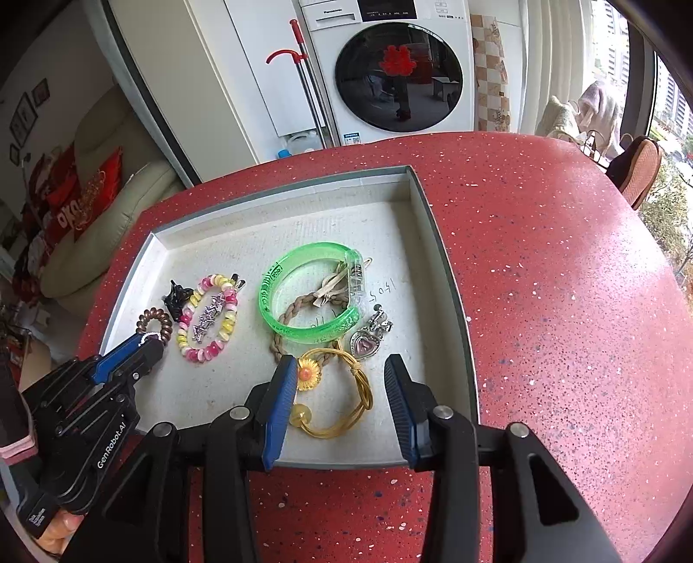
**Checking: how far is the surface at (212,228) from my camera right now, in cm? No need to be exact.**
Approximately 25 cm.

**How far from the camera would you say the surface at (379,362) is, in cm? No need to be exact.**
It's about 15 cm away.

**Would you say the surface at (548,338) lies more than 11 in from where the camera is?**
nope

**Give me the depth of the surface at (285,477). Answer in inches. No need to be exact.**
I'd say 5 in.

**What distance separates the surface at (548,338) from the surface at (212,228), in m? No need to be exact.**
Estimated: 0.31 m.

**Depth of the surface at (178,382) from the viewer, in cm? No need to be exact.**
It's about 17 cm away.

